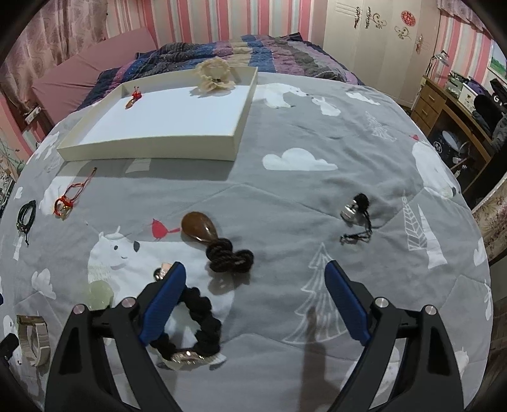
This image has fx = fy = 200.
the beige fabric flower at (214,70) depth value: 299 mm
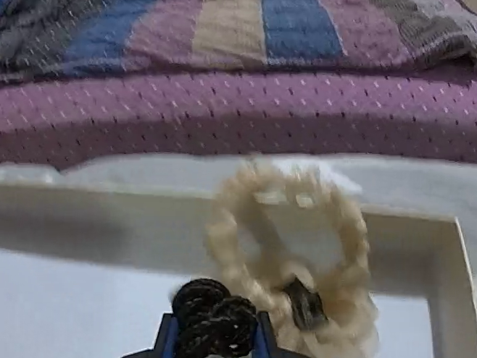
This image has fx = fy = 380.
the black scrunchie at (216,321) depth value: 116 mm
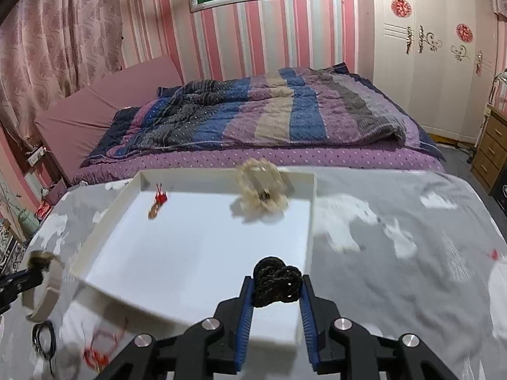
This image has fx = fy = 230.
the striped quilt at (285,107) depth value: 1201 mm
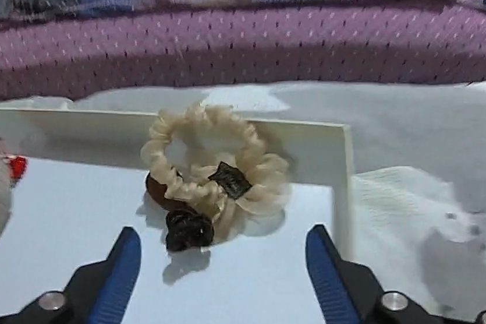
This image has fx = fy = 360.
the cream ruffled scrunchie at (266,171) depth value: 218 mm
